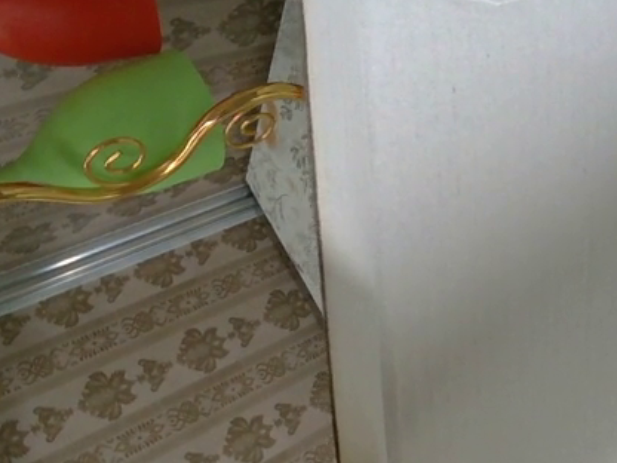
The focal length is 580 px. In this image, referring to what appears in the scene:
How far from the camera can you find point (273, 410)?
0.809m

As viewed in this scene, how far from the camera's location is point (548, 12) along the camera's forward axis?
9.4cm

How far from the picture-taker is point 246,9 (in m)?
0.586

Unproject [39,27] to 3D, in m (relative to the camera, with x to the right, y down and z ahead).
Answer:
(-0.154, -0.117, 0.360)

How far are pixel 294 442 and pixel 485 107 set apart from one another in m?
0.771

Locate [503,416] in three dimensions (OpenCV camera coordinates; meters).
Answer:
(0.036, 0.034, 0.102)

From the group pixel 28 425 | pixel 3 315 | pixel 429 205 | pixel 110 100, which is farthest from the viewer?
pixel 3 315

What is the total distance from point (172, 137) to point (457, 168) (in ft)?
0.966

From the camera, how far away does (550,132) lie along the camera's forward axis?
0.097 metres

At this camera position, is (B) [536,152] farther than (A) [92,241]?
No

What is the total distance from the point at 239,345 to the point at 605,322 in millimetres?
761

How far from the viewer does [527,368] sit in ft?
0.336

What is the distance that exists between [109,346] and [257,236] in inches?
10.53

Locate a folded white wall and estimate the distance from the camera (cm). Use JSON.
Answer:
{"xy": [528, 217], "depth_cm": 9.8}

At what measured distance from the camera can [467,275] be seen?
0.310 ft

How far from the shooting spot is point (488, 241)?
0.095m

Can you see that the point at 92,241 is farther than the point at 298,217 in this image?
Yes

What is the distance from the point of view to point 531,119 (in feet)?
0.313
